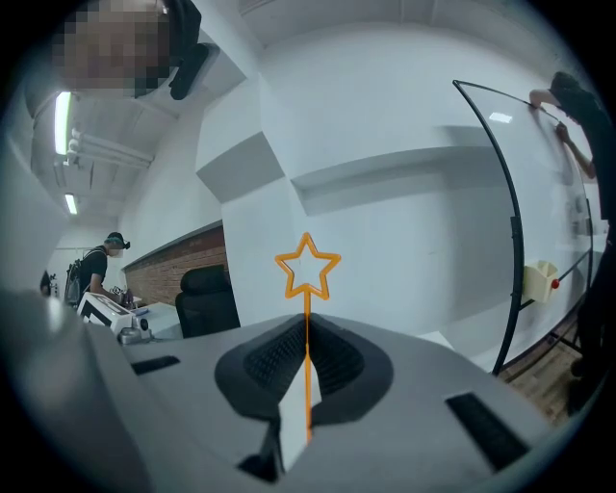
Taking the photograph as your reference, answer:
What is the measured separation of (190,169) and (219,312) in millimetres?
1088

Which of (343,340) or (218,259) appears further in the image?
(218,259)

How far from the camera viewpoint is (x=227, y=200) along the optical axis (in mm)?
684

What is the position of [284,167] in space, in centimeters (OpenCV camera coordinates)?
(-9.6, -33.2, 57.3)

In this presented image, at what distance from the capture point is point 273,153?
1.667 feet

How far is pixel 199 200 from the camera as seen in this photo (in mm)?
844

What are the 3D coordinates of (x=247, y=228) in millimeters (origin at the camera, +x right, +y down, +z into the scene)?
(-273, -76, 642)

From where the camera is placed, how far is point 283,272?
0.585 metres

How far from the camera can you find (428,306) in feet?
1.821

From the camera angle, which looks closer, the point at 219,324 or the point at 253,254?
the point at 253,254

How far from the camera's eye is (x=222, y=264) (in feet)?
3.150

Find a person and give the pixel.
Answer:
(99, 262)

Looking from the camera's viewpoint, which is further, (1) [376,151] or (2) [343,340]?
(1) [376,151]

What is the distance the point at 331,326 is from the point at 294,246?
49.1 centimetres

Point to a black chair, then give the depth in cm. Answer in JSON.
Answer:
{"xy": [206, 298], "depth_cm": 78.5}

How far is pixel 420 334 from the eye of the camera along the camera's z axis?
1.845 ft

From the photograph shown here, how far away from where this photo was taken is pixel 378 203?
0.630m

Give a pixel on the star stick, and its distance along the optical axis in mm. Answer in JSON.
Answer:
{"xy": [309, 270], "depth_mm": 631}

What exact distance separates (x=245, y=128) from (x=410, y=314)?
1.102m

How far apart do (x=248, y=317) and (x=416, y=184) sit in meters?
1.045

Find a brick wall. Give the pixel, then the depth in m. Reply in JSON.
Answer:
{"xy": [171, 257], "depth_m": 1.249}
